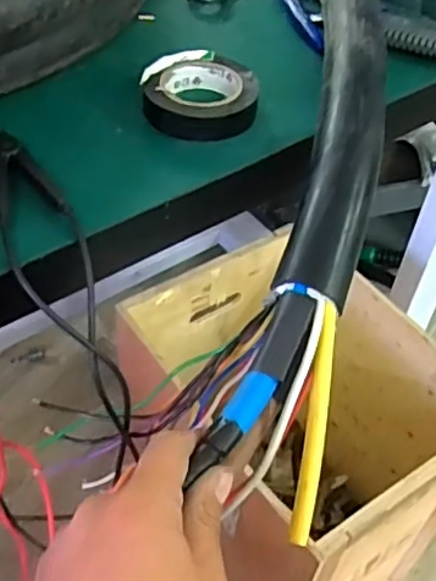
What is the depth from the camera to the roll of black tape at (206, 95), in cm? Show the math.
Edge pixels: (142, 95), (258, 95)
Physical size across the view ≈ 7.4 cm
Size in pixels = 258 - 142 = 116 px
Focal length ≈ 690 px
Distance = focal length * physical size / size in pixels = 690 * 7.4 / 116 = 44.0 cm
